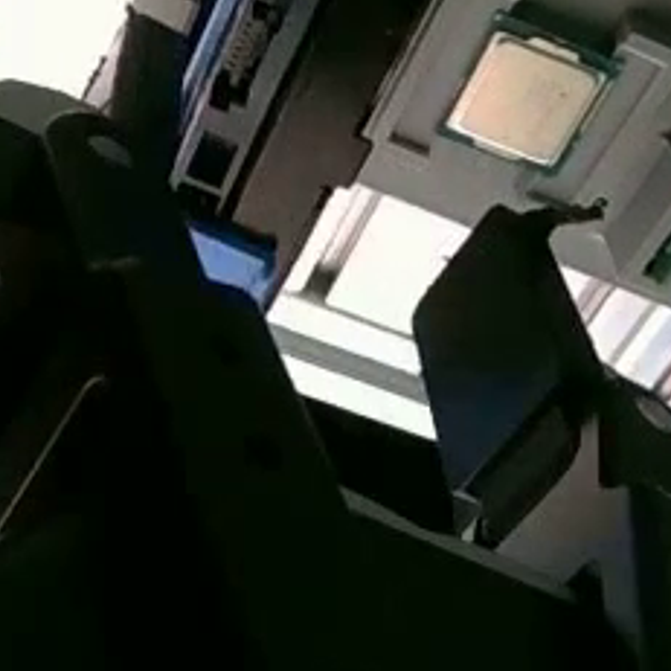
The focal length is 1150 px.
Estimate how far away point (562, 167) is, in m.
0.309
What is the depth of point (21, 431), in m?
0.103
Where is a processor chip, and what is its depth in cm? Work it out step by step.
Position in the image: (524, 103)
Endpoints: (498, 153), (556, 45)
Size in the image = sqrt((556 - 498)^2 + (153 - 45)^2) = 123 px
True size ≈ 3.2 cm
Distance from the camera = focal length * true size / size in the image = 1150 * 3.2 / 123 = 29.9 cm
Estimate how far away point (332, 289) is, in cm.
35.7
